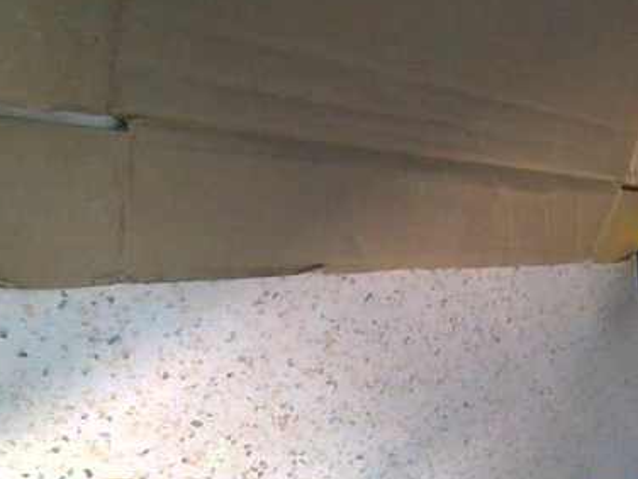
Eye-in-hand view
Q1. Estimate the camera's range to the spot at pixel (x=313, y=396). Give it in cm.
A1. Approximately 26.0 centimeters.

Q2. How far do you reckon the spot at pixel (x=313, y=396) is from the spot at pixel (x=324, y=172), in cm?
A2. Approximately 9.0 centimeters.

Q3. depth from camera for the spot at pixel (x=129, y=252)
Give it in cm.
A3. Approximately 19.7 centimeters.

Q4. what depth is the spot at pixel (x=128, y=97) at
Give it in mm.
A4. Approximately 185 millimeters.

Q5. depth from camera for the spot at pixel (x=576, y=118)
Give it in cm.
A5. Approximately 30.8 centimeters.

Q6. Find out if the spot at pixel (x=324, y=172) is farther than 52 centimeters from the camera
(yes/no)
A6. No.

